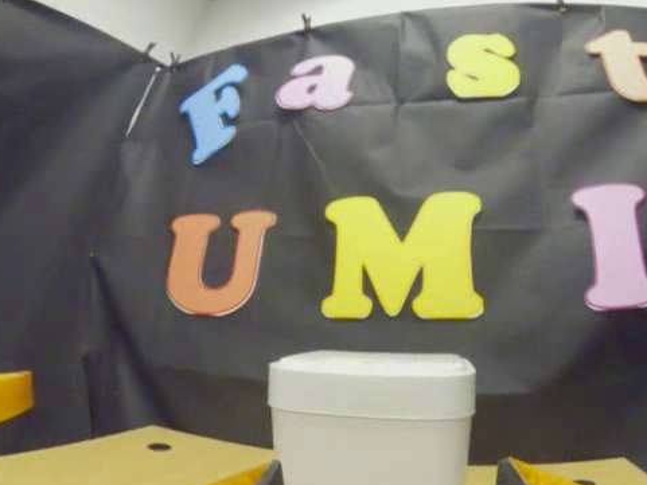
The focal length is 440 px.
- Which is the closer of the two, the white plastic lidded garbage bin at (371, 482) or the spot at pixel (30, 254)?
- Should be the white plastic lidded garbage bin at (371, 482).
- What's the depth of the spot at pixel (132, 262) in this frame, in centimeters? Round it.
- About 114 centimeters.
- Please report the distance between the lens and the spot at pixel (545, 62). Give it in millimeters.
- That's 909 millimeters.
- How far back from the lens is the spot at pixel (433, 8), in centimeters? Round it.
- It's about 110 centimeters away.
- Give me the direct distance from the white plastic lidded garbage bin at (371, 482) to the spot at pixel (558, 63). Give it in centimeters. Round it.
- About 111 centimeters apart.
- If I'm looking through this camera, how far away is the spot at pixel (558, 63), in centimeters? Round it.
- Around 89 centimeters.
